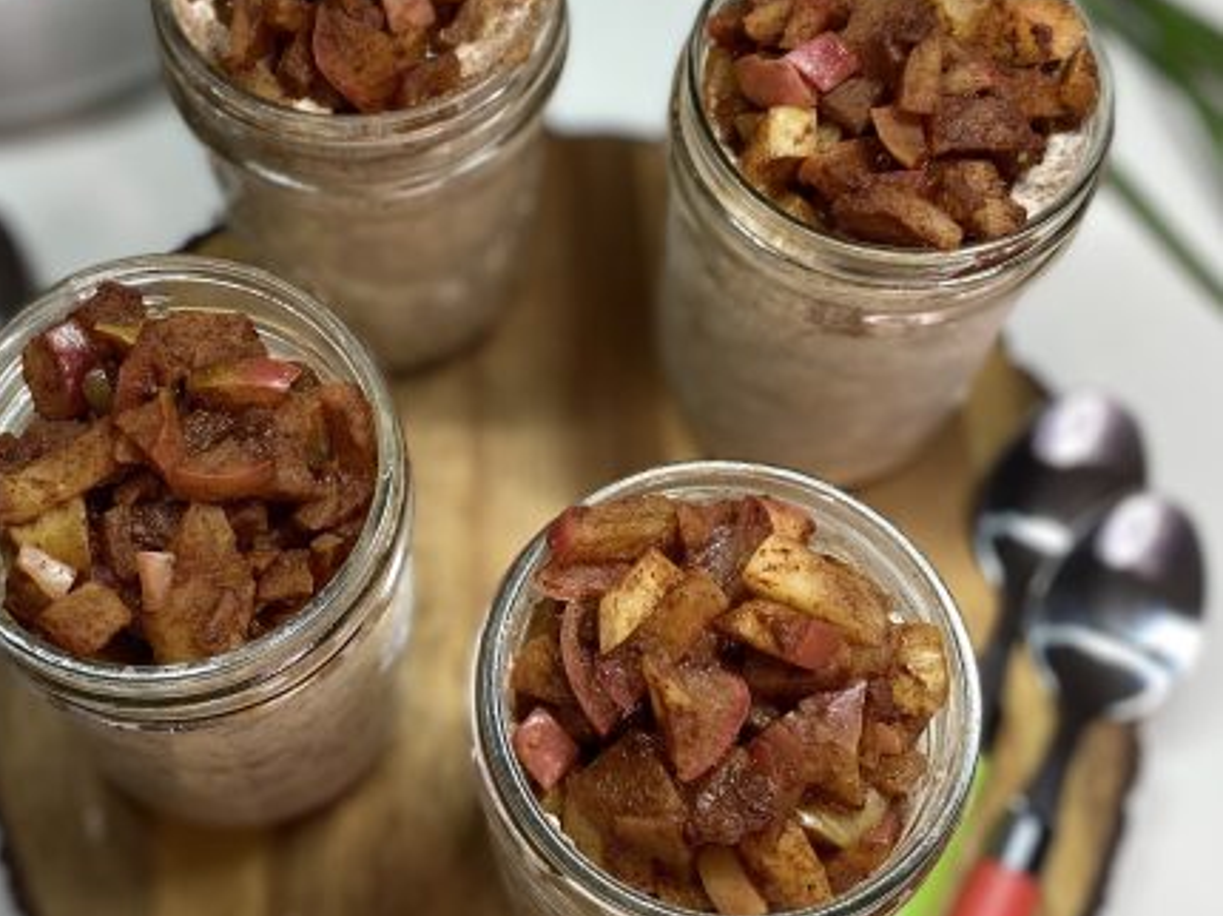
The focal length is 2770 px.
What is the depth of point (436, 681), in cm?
53.2
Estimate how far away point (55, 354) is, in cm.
46.7
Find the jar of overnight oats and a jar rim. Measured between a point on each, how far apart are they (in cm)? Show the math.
Jar of overnight oats: at (374, 163), depth ≈ 50.4 cm
Jar rim: at (632, 900), depth ≈ 42.9 cm
Gap across the image ≈ 12.7 cm
Depth gap = 50.4 - 42.9 = 7.5 cm
Distance = √(gap across the image² + depth gap²) = √(12.7² + 7.5²) = 14.7 cm
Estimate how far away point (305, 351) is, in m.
0.488
